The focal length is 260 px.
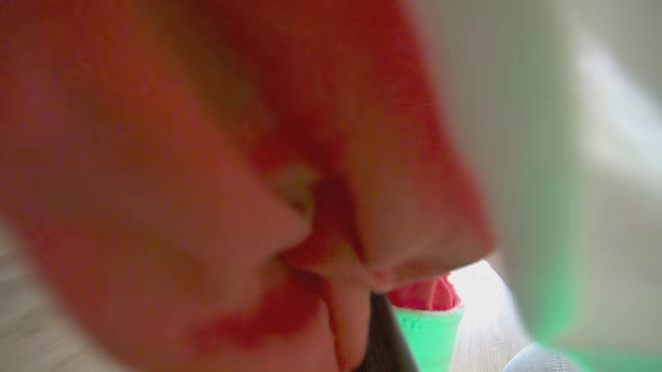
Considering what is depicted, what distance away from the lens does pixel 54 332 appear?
59.2cm

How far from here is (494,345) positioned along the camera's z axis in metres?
0.77

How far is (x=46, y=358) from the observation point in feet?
1.76

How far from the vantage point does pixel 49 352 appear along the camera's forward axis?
55.2 centimetres

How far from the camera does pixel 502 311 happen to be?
91.1 cm

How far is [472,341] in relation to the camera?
775mm

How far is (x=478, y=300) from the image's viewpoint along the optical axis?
37.48 inches

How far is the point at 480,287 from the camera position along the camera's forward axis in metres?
1.03

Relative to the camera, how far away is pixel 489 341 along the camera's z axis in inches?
30.74
